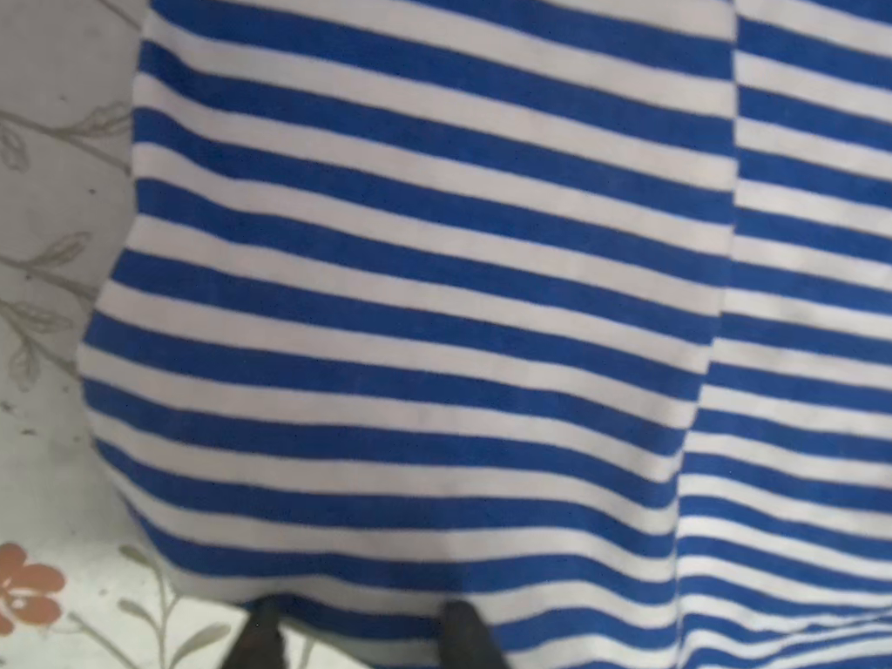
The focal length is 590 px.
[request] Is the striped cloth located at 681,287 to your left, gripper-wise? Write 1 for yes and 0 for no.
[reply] 0
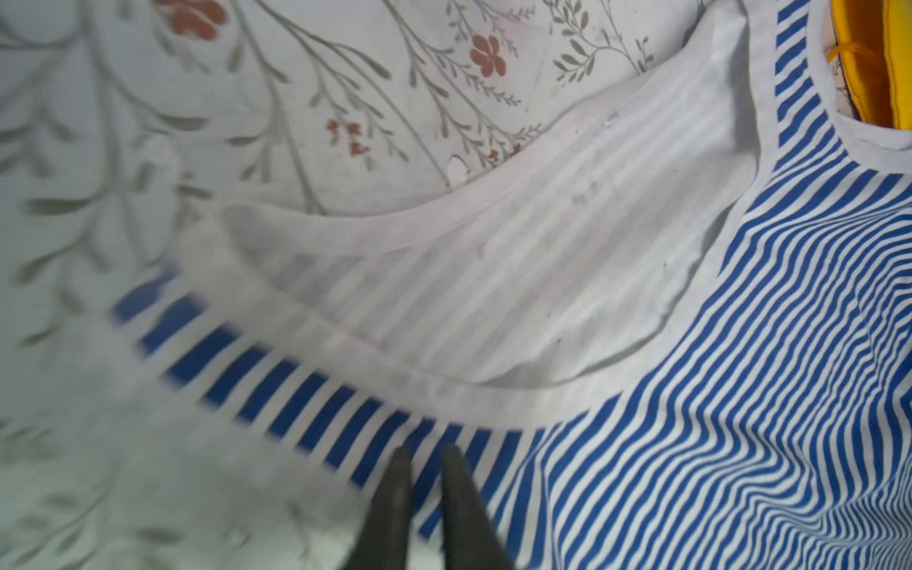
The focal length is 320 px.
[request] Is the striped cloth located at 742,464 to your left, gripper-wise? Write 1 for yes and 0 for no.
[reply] 0
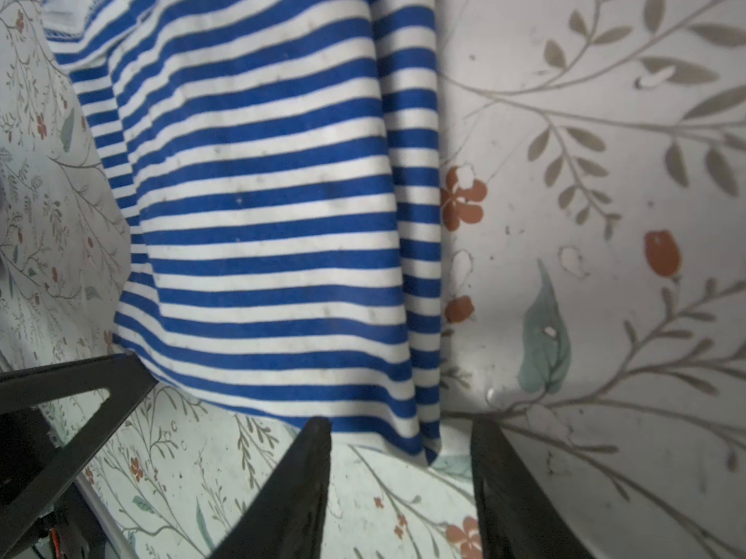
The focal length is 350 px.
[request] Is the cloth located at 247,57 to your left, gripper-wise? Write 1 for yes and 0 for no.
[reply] 1
